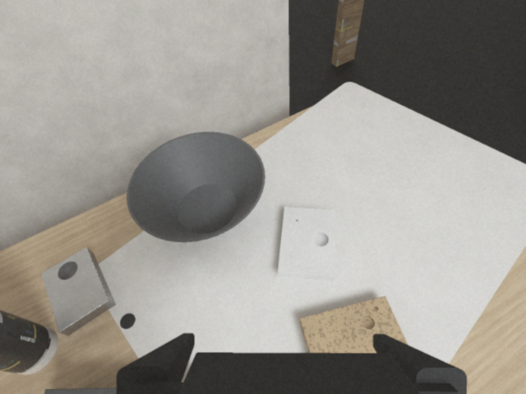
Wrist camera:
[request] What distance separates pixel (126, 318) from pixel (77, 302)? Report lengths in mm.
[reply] 70
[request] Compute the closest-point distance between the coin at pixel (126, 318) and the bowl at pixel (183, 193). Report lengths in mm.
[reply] 115
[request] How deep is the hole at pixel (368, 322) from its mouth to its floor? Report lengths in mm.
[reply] 6
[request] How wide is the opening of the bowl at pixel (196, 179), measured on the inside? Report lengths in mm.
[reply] 196
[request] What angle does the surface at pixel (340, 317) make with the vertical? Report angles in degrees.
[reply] 90
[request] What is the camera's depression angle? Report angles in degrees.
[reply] 54
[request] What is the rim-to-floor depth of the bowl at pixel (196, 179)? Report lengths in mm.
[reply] 74
